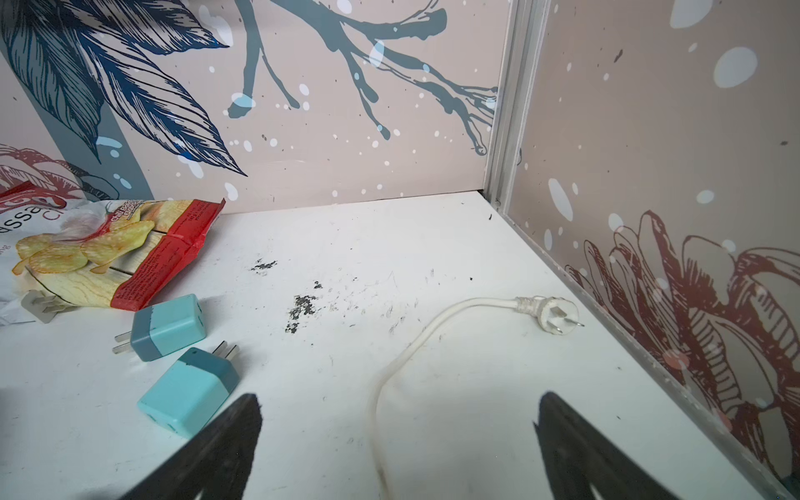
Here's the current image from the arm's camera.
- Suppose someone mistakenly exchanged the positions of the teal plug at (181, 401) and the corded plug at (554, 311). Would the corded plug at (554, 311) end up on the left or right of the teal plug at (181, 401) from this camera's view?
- Left
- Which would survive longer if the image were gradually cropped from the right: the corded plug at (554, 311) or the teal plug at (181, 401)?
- The teal plug
